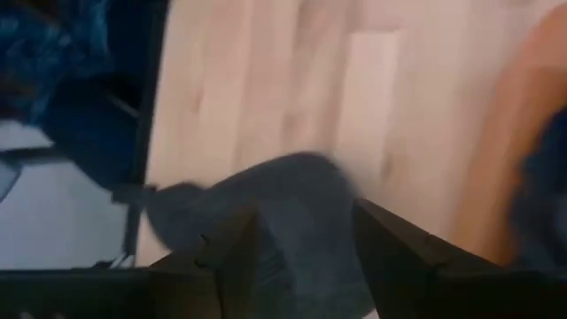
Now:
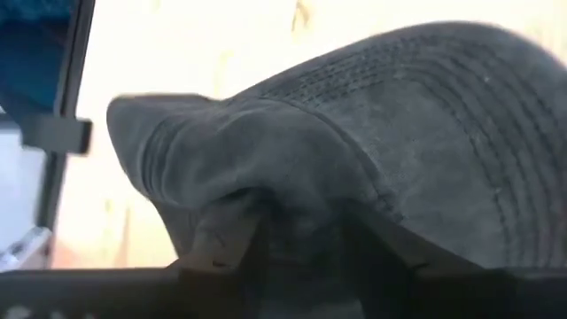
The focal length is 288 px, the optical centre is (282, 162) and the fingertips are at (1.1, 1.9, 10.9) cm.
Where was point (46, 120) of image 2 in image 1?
[127, 186]
